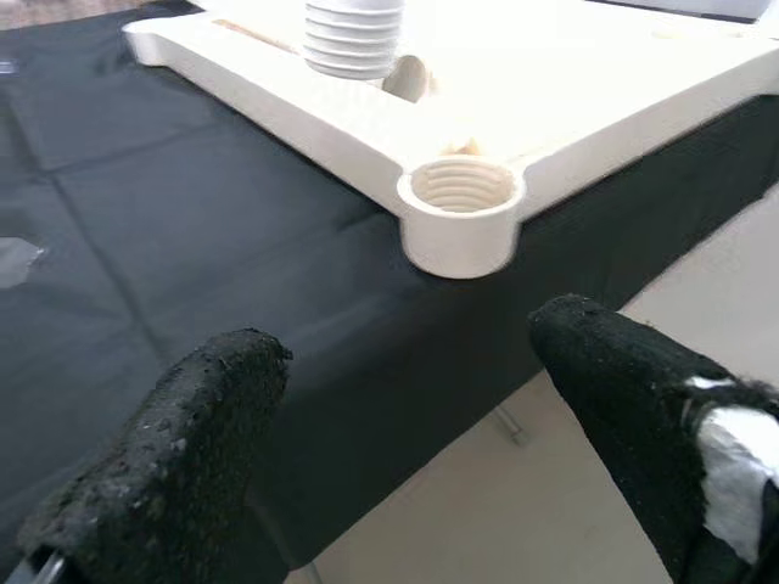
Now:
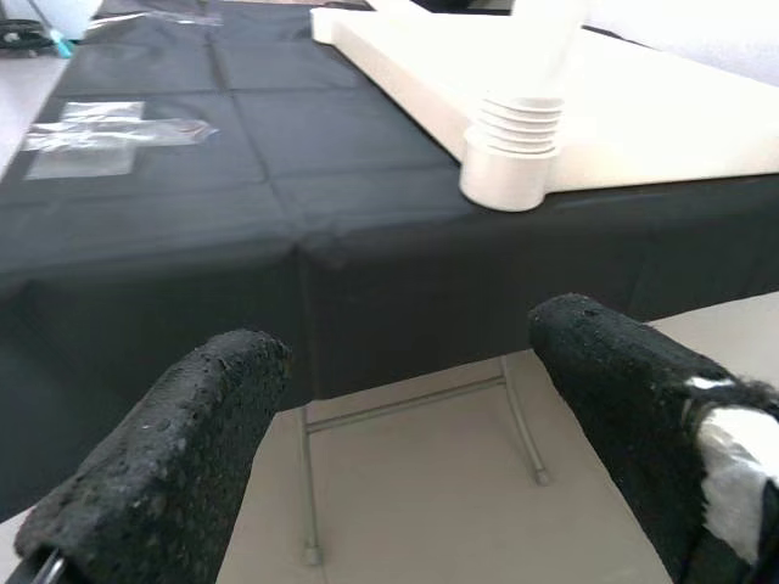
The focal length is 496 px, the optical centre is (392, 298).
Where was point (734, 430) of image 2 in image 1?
on the gripper
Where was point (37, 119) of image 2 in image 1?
out of view
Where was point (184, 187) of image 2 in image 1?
[15, 378]
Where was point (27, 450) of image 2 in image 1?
out of view
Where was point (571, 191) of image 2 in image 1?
[534, 214]
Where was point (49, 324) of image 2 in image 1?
out of view
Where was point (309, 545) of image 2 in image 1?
out of view
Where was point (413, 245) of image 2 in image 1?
[373, 364]
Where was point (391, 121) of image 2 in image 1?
[275, 163]
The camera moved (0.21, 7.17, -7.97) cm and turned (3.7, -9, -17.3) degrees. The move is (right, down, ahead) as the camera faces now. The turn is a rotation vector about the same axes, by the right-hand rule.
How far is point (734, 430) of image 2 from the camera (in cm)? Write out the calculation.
Same point in image 1: it moves with the camera, so can't triangulate
Estimated depth: about 5.8 cm
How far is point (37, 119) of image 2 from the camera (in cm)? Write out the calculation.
Same point in image 1: out of view, so can't triangulate
Estimated depth: about 36.8 cm
